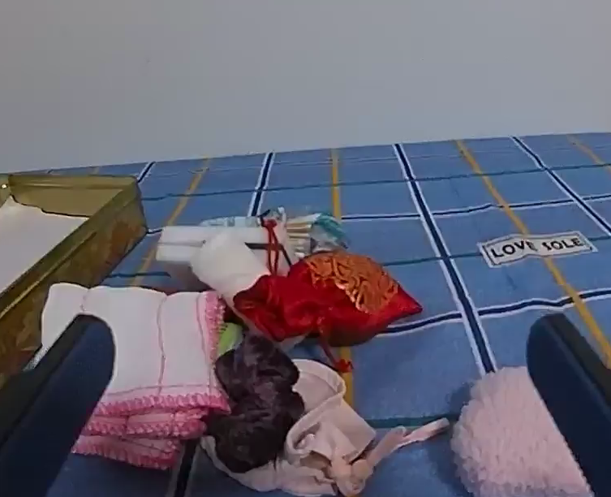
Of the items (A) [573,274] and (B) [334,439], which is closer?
(B) [334,439]

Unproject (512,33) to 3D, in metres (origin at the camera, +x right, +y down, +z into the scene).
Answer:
(0.256, -0.257, 0.536)

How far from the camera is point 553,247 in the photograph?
0.365 metres

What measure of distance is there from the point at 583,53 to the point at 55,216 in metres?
0.656

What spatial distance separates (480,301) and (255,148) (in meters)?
0.368

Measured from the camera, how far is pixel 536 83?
0.568 metres

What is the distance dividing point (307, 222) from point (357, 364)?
11.1 cm

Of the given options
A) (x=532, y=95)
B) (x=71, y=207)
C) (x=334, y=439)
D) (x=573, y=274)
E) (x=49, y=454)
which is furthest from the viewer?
(x=532, y=95)

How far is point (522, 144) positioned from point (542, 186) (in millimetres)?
135

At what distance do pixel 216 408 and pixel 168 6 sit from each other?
455mm

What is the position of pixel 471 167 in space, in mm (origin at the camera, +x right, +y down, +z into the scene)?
(179, -84, 515)

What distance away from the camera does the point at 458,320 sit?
0.304 meters

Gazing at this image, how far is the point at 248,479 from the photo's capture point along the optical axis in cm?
19.9

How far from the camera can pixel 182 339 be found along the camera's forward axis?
0.227 meters

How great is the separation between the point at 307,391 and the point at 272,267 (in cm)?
8.3

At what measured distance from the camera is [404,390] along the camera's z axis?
10.11 inches

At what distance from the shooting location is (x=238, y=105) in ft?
1.873

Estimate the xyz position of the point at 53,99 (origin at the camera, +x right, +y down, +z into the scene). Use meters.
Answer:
(-0.312, -0.174, 0.541)

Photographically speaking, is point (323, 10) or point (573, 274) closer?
point (573, 274)

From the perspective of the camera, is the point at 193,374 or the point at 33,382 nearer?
the point at 33,382

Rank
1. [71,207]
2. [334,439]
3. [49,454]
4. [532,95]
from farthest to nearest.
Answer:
[532,95] → [71,207] → [334,439] → [49,454]

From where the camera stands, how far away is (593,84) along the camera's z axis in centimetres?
56.8

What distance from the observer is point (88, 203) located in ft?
1.405
